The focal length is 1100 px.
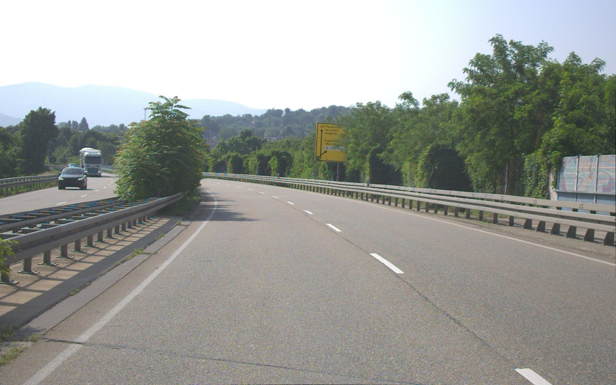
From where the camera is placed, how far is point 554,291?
14045 mm

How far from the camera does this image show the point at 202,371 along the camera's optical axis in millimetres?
8459

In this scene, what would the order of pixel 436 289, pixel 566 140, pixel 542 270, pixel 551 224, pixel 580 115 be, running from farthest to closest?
pixel 580 115, pixel 566 140, pixel 551 224, pixel 542 270, pixel 436 289

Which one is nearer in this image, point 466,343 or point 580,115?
point 466,343

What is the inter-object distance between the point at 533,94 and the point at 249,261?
1092 inches

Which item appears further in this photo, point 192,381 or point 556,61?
point 556,61

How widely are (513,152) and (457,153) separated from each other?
12892 mm

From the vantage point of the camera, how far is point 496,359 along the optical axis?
9.02 metres

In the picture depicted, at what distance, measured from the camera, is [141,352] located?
9.35 metres

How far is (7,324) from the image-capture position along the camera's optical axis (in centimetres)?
1050

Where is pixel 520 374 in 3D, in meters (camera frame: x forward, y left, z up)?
(8.35, -1.63, -1.40)

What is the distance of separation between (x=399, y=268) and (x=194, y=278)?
342cm

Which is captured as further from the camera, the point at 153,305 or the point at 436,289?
the point at 436,289

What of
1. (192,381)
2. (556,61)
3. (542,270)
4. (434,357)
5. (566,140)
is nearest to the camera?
(192,381)

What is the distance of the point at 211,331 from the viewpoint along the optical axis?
10505mm

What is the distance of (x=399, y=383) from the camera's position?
7.97m

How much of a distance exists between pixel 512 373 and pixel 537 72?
36.2m

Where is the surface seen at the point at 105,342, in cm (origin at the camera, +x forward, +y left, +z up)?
(989, 180, -137)

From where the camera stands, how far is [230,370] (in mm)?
8481

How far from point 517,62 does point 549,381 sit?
1534 inches

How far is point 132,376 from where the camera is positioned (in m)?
8.31

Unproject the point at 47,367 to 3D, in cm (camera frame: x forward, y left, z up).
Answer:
(860, 202, -139)

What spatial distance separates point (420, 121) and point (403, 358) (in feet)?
169
